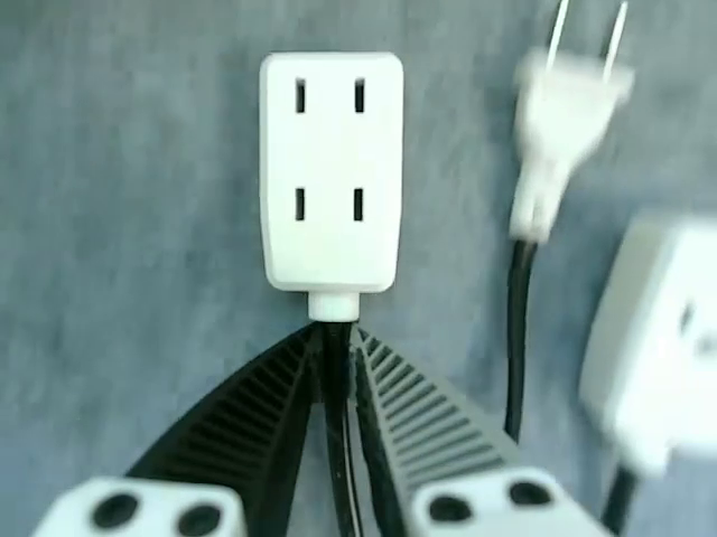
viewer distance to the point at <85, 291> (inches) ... 4.9
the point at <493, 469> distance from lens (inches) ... 3.2
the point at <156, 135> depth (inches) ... 4.7
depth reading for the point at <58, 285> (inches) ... 4.9
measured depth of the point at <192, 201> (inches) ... 4.7
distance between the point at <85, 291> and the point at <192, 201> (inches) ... 1.4
